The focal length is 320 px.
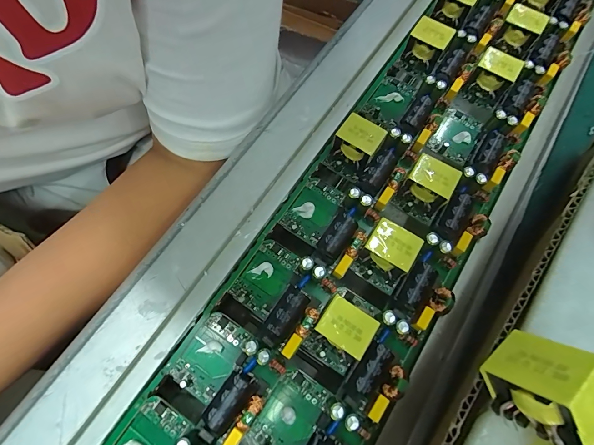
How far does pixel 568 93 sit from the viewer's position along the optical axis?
24.4cm

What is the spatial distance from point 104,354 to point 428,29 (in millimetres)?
307

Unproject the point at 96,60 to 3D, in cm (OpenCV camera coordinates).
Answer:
(-10.3, -8.3, 16.4)

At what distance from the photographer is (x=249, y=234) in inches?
8.17

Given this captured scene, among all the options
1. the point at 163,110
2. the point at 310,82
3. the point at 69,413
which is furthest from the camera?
the point at 310,82

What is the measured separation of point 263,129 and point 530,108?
7.66 inches

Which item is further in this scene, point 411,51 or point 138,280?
point 411,51

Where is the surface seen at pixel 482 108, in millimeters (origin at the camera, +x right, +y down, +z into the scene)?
(142, -87, 245)

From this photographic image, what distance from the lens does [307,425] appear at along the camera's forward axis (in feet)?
0.576

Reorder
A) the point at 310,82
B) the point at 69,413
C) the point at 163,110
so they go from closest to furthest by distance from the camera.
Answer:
the point at 69,413
the point at 163,110
the point at 310,82

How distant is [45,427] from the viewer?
0.539 feet

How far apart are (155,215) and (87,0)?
12.2 cm

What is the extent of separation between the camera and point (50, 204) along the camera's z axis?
31.3cm

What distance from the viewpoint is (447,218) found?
0.663 ft

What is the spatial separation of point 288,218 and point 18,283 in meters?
0.166

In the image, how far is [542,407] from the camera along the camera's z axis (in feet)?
0.346

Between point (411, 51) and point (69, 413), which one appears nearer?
point (69, 413)

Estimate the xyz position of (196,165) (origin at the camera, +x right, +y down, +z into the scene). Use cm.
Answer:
(-7.2, -4.1, 22.9)

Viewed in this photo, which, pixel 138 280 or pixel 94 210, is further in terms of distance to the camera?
pixel 94 210

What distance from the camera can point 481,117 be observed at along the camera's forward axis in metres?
0.243

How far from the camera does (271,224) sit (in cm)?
21.7
